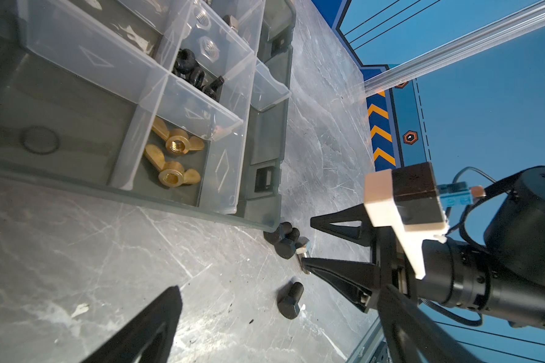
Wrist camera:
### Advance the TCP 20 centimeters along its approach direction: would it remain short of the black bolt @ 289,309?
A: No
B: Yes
A

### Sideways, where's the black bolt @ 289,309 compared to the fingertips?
right by 1.2 centimeters

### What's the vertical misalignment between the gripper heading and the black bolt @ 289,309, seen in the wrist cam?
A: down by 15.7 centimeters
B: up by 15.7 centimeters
A

